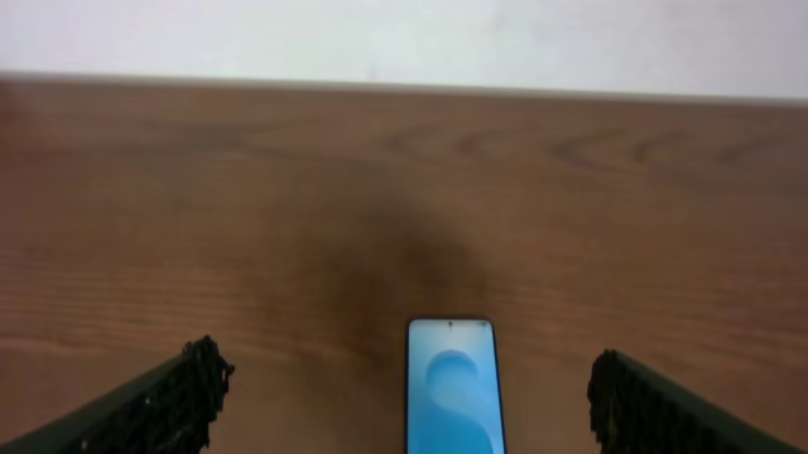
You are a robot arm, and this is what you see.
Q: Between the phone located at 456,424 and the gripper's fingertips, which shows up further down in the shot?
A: The phone located at 456,424
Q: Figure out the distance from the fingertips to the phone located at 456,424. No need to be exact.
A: Approximately 0.25 metres
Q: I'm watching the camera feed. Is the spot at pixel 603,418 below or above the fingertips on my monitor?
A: Below
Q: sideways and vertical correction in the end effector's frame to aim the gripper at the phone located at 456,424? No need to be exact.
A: Right 0.04 metres, then down 0.20 metres
